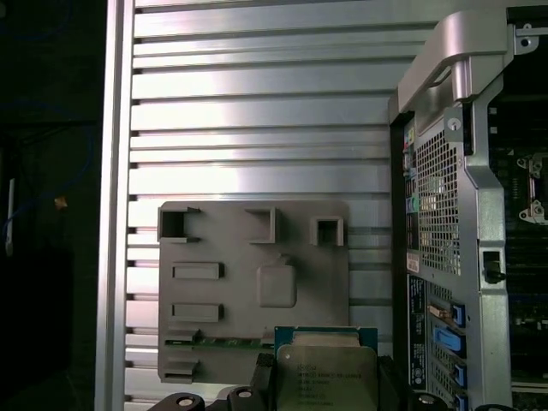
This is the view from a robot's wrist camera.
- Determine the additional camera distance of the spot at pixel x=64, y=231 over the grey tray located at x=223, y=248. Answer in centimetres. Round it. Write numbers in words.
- eighty-seven centimetres
